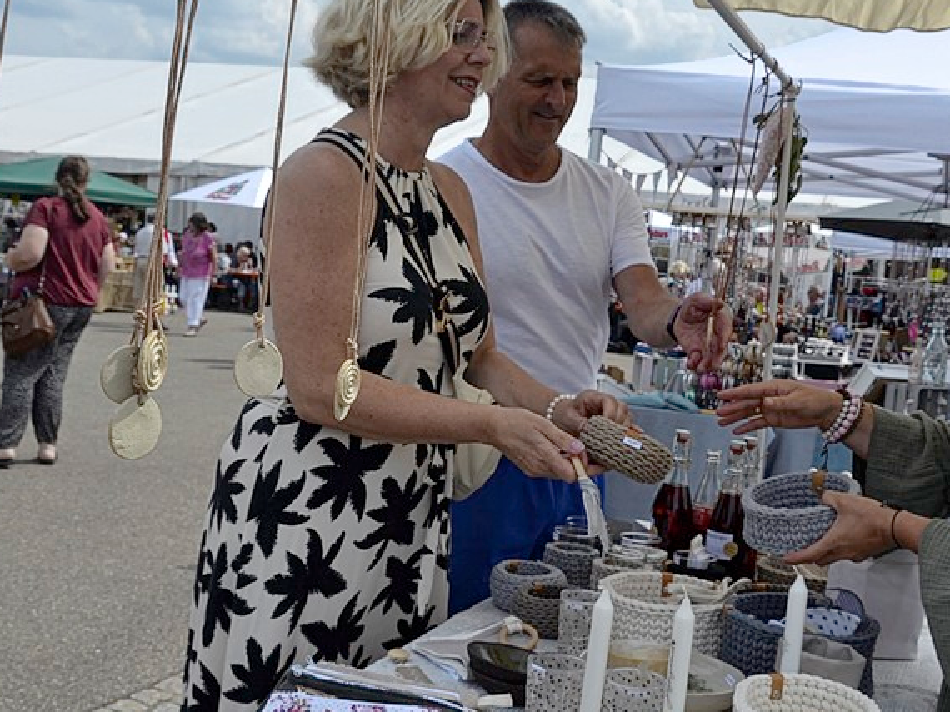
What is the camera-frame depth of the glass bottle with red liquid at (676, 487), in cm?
241.6
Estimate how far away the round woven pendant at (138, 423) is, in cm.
122.1
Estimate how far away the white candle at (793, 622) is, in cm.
165.2
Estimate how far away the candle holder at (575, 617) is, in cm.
174.8
